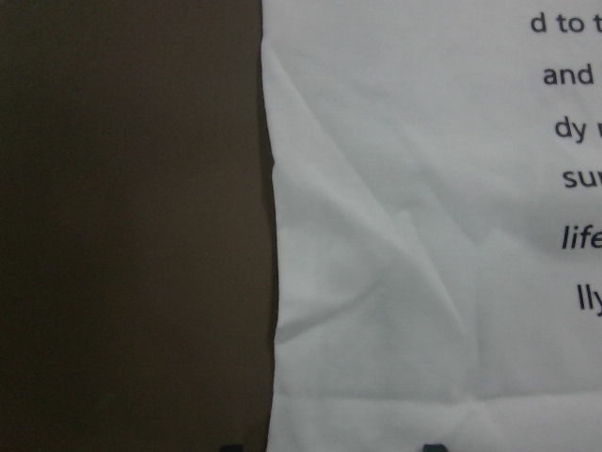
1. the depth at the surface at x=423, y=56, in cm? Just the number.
17.2
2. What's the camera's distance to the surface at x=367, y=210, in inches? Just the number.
6.4
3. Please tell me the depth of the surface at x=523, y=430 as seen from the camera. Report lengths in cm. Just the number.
15.1
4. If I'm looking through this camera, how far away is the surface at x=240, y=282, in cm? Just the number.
15.9
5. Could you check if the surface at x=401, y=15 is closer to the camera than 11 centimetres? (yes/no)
No
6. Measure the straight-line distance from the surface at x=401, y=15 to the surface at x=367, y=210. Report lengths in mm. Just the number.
81
